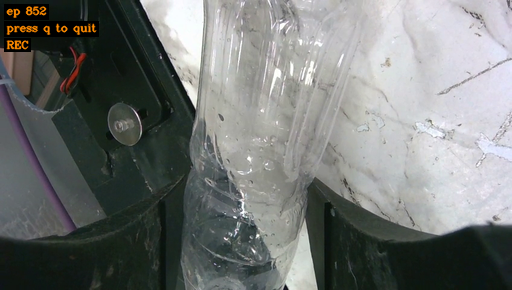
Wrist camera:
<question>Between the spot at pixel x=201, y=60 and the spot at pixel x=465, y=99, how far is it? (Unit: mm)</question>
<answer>137</answer>
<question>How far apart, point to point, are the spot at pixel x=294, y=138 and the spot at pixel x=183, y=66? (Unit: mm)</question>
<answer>81</answer>
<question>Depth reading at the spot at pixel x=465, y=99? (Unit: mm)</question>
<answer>117</answer>
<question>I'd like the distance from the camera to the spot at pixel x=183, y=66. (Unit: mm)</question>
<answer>162</answer>
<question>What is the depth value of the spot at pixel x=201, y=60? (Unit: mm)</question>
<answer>156</answer>
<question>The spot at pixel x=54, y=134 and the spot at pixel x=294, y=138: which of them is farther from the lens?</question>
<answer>spot at pixel x=54, y=134</answer>
